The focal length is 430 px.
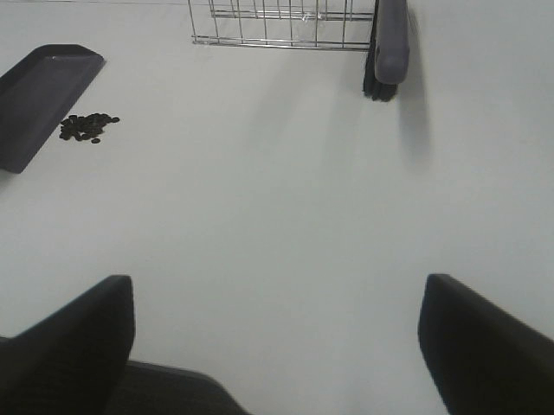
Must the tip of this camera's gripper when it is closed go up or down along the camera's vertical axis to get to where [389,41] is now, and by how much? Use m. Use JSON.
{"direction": "up", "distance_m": 0.162}

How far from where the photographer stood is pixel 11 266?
0.394 metres

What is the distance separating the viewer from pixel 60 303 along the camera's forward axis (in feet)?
1.207

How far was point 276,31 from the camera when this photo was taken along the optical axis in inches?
24.94

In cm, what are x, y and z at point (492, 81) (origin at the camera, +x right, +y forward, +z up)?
(25.7, 52.2, 13.3)

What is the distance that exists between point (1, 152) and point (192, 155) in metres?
0.216

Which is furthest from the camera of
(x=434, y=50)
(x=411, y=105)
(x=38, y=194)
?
(x=434, y=50)

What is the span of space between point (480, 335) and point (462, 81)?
49.9cm

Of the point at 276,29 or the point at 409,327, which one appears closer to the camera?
the point at 409,327

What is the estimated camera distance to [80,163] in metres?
0.472

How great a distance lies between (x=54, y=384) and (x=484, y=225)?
38.5cm

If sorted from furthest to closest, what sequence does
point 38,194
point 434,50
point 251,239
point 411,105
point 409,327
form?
point 434,50 > point 411,105 > point 38,194 > point 251,239 > point 409,327

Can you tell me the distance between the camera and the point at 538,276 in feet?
1.175

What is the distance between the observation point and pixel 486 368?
89 millimetres

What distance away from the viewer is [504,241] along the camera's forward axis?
14.97 inches

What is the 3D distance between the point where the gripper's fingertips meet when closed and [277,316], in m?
0.238

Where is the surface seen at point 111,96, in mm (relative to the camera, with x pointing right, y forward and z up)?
(-207, 544, 120)

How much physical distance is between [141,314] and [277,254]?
12.3cm

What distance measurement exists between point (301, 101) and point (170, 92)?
166mm

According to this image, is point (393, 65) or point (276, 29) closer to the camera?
point (393, 65)

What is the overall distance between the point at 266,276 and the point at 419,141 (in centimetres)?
22.5

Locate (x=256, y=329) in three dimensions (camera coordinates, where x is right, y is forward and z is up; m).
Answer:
(-0.016, 0.343, -0.108)

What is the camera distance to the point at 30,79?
1.873 feet

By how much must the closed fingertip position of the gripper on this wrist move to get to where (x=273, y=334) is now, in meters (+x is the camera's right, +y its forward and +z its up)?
(-0.003, 0.220, -0.080)

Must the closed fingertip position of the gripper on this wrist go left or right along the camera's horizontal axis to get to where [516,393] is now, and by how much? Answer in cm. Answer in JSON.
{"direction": "right", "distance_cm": 4.3}

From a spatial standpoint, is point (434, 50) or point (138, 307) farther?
point (434, 50)

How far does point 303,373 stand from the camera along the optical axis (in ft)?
1.052
